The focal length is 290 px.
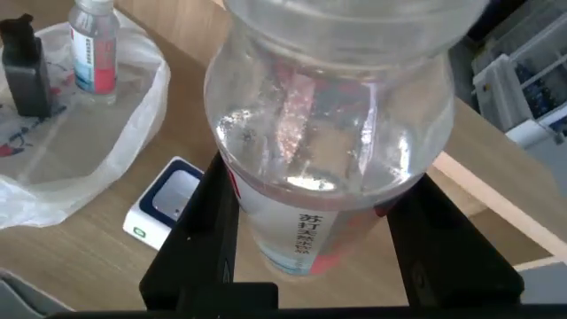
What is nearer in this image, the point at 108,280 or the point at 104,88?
the point at 108,280

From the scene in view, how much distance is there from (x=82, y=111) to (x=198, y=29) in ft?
0.762

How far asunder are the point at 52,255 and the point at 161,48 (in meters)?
0.396

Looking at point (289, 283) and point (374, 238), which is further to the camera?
point (374, 238)

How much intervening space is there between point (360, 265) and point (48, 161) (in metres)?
0.551

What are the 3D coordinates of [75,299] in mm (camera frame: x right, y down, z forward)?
(-243, 166, 337)

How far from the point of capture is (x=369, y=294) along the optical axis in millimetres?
548

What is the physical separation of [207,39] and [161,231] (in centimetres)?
33.4

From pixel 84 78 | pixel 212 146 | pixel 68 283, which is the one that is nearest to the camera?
pixel 68 283

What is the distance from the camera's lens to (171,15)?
0.503 metres

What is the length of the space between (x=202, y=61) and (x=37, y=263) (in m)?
0.398

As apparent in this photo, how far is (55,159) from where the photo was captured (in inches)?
15.94

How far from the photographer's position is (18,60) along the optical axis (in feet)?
1.163

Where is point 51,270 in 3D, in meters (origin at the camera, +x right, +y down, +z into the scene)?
(-0.274, 0.134, 0.340)

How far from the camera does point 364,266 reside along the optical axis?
576 millimetres

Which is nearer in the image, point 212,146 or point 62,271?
point 62,271

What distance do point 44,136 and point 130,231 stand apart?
19.0 cm

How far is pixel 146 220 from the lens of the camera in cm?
39.0

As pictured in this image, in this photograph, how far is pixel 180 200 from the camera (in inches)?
17.62

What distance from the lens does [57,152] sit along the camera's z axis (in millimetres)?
411

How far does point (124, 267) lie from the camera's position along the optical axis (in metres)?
0.376

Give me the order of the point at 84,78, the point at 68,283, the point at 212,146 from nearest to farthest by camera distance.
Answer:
the point at 68,283 < the point at 84,78 < the point at 212,146

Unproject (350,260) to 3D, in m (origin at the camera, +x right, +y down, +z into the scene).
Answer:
(0.134, 0.200, 0.566)
